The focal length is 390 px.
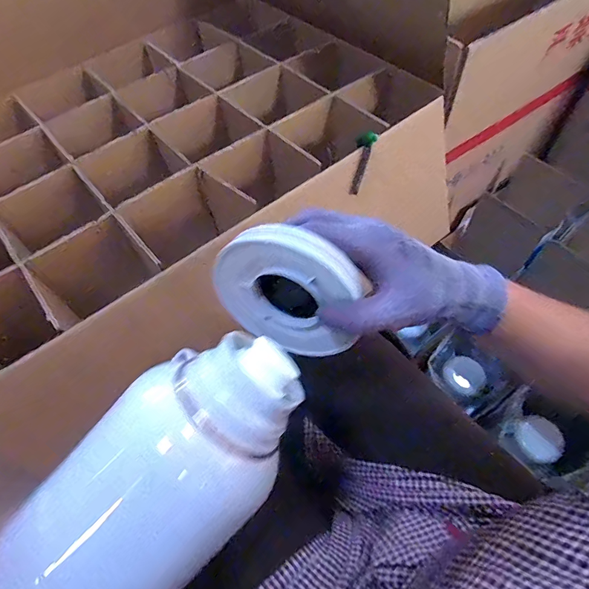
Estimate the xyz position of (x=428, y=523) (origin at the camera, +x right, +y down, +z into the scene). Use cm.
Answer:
(14.0, 23.9, 41.2)

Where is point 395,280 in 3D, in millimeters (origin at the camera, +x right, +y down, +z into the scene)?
(72, -10, 281)

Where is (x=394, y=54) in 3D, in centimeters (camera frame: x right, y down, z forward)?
(14.5, -34.9, 57.3)

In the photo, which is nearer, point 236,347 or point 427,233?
point 236,347

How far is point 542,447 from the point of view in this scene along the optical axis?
0.641 metres

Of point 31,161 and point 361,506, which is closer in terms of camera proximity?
point 361,506

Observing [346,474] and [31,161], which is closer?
[346,474]

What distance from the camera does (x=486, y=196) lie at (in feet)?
2.599

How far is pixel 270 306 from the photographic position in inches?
13.47

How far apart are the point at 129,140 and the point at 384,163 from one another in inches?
14.48

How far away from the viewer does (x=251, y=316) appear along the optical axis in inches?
13.73

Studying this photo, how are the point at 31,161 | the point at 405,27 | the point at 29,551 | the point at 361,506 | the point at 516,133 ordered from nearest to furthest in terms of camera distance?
1. the point at 29,551
2. the point at 361,506
3. the point at 405,27
4. the point at 31,161
5. the point at 516,133

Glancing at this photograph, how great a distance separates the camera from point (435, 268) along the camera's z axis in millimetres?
294

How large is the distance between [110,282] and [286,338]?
32.0 cm

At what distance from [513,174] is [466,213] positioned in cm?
10.8

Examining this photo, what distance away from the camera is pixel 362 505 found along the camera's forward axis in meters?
0.456

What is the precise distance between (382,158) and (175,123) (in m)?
0.304

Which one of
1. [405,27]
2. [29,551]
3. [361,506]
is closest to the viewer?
[29,551]

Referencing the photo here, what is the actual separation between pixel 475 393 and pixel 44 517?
25.62 inches

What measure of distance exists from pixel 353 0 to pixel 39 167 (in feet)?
1.717

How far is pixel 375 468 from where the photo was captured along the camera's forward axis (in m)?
0.463

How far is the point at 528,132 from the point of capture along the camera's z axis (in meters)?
0.737

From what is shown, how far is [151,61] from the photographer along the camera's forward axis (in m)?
0.699
